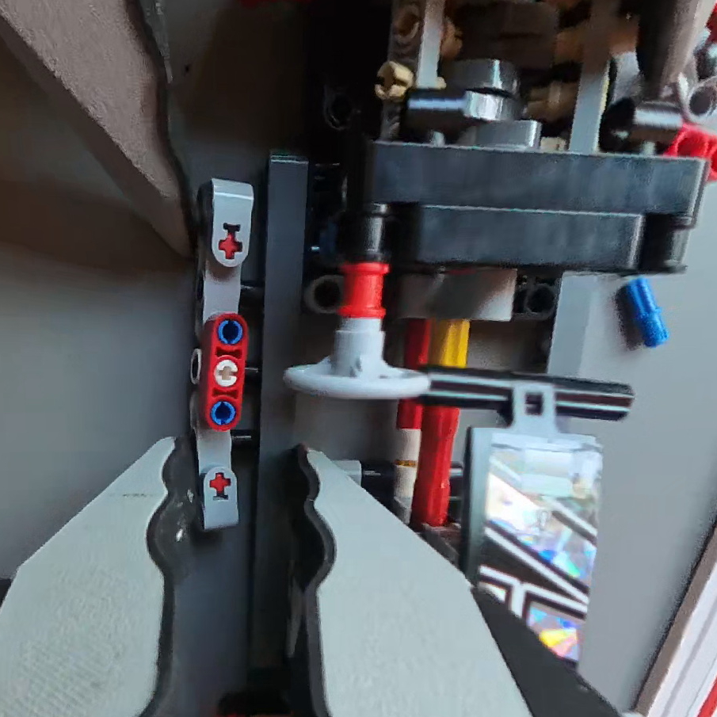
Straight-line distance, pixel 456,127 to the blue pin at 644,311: 7.5 cm.
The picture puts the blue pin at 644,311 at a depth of 16.8 cm.
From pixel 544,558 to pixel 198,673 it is 9.5 cm.
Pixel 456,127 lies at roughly 11.8 cm from the camera.
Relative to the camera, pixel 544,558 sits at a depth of 11.3 cm.
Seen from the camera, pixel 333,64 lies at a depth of 13.5 cm.
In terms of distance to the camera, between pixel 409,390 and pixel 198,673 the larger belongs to pixel 198,673.
